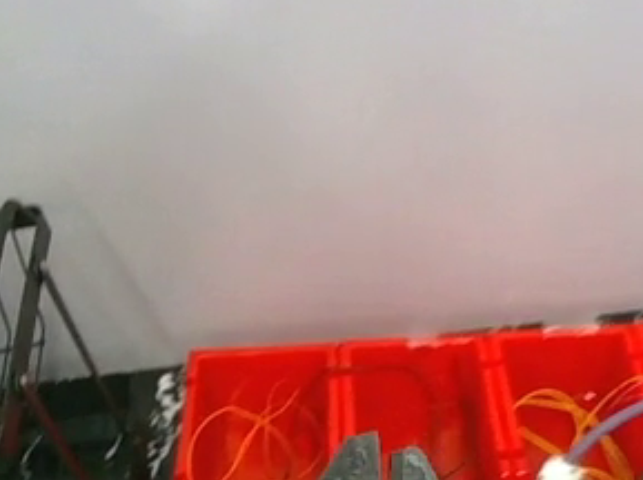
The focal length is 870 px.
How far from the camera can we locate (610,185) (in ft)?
2.323

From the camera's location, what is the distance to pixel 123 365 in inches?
31.09

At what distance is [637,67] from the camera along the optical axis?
63.7cm

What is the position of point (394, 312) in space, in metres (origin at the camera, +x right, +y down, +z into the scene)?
(0.067, 0.066, 0.779)

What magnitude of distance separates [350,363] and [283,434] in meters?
0.093

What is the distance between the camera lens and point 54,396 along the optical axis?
2.380ft

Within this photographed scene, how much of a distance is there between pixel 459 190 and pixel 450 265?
81mm

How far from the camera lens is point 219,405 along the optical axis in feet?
2.357

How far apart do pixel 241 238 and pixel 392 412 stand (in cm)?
19.3

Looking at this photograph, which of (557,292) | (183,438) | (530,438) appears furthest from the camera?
(557,292)

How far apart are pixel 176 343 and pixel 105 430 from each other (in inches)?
3.78

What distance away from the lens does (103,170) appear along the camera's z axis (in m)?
0.652

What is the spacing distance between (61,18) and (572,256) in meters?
0.448

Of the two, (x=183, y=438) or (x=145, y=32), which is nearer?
(x=145, y=32)

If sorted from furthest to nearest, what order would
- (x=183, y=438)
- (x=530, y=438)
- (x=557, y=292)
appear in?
(x=557, y=292), (x=530, y=438), (x=183, y=438)

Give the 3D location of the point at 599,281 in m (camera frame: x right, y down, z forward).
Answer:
(0.256, 0.038, 0.781)

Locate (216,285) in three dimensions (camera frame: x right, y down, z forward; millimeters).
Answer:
(-86, 40, 736)

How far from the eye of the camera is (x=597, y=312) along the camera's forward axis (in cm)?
80.8

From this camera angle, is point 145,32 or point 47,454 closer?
point 145,32

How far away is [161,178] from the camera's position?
66.0cm

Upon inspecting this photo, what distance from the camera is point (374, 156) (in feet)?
2.186

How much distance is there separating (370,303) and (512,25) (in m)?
0.275

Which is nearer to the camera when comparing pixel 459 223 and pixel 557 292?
pixel 459 223
